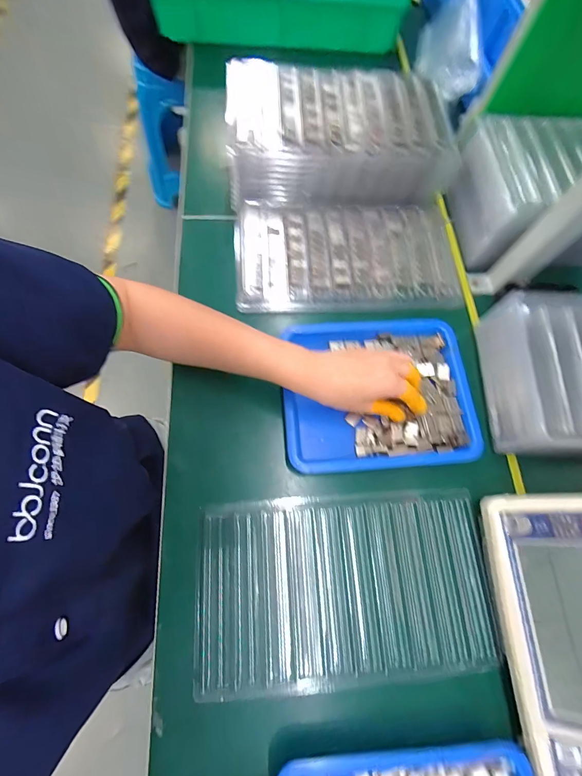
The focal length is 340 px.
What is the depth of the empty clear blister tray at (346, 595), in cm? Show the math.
Edge pixels: (195, 603), (487, 582)
True span ≈ 29.6 cm
Span in pixels = √((487 - 195)² + (603 - 582)²) = 293 px
Distance = focal length × true span / span in pixels = 340 × 29.6 / 293 = 34.3 cm
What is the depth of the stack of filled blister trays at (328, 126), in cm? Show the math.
Edge pixels: (226, 142), (455, 133)
True span ≈ 31.9 cm
Span in pixels = √((455 - 226)² + (142 - 133)²) = 229 px
Distance = focal length × true span / span in pixels = 340 × 31.9 / 229 = 47.4 cm
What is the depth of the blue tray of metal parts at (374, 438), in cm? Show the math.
Edge pixels: (282, 398), (473, 399)
True span ≈ 22.2 cm
Span in pixels = √((473 - 282)² + (399 - 398)²) = 191 px
Distance = focal length × true span / span in pixels = 340 × 22.2 / 191 = 39.5 cm
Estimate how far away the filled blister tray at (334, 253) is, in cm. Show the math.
Edge pixels: (234, 260), (453, 260)
True span ≈ 29.5 cm
Span in pixels = 453 - 234 = 219 px
Distance = focal length × true span / span in pixels = 340 × 29.5 / 219 = 45.8 cm
